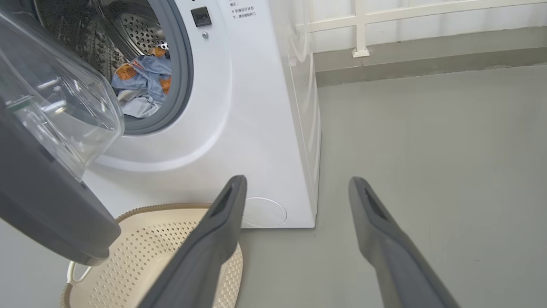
### What's the depth to the point at (190,177) (cm)? Return JSON.
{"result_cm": 50.1}

### From the camera, how far is the point at (32,271) (cm)? Return JSON.
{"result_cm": 67.1}

### If I'm looking through this camera, how far away is the point at (465,96) (cm)? Return JSON.
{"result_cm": 79.4}

